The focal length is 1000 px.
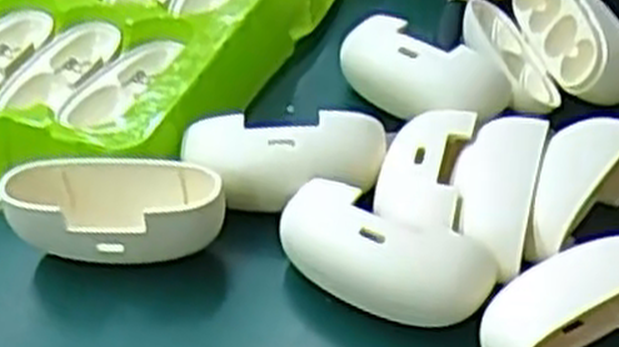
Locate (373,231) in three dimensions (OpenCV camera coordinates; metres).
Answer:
(0.019, 0.018, 0.300)

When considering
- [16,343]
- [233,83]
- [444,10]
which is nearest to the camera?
[16,343]

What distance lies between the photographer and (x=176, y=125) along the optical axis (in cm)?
34.3

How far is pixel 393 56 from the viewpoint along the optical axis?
1.217 ft

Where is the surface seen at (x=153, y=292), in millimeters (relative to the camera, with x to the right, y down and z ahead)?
(-51, 39, 323)

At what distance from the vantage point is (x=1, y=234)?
0.332 m

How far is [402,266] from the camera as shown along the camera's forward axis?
29.5 cm

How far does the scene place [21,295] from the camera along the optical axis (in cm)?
31.6

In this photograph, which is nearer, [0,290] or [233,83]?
[0,290]

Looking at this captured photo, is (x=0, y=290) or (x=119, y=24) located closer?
(x=0, y=290)

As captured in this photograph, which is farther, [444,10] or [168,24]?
[444,10]

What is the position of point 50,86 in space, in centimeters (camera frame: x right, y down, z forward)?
(-9.6, -3.2, 37.5)

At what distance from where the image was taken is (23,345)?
0.989 feet

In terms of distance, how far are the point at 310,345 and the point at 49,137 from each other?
0.114 m

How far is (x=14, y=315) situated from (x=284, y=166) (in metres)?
0.098

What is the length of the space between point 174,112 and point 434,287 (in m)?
0.111

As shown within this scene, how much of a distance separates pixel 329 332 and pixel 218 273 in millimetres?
47

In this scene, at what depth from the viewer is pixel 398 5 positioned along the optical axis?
44.4cm

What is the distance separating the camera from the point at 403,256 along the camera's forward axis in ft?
0.969

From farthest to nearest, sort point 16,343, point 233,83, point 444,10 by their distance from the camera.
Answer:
point 444,10, point 233,83, point 16,343

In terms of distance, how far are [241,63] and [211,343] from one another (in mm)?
117

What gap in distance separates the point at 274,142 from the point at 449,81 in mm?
71

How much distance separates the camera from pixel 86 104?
0.363 m
